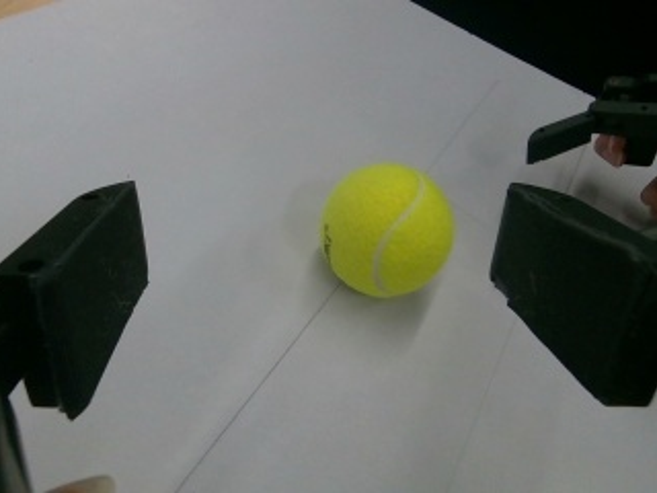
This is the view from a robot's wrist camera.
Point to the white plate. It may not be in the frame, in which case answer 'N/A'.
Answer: N/A
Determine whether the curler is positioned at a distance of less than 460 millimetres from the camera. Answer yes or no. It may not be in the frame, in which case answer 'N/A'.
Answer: N/A
Point to a tennis ball. It may not be in the frame, in which case answer 'N/A'.
Answer: (389, 229)
